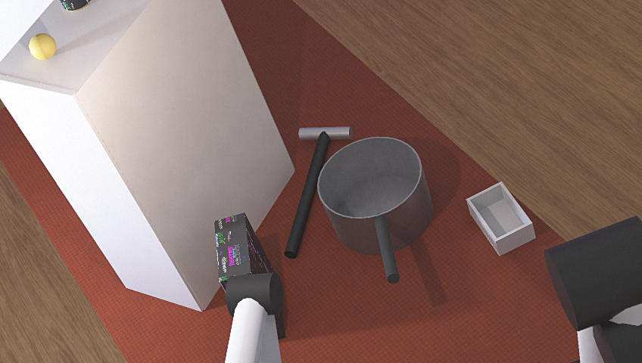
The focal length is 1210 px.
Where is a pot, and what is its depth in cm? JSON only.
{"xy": [372, 191], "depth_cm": 237.4}
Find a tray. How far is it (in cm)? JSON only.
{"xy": [500, 218], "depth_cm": 224.3}
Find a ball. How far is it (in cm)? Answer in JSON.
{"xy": [42, 46], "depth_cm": 192.6}
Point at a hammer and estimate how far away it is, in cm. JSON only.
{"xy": [312, 178], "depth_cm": 241.3}
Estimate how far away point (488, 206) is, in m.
2.271
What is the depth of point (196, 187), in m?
2.197
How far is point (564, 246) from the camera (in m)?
1.447
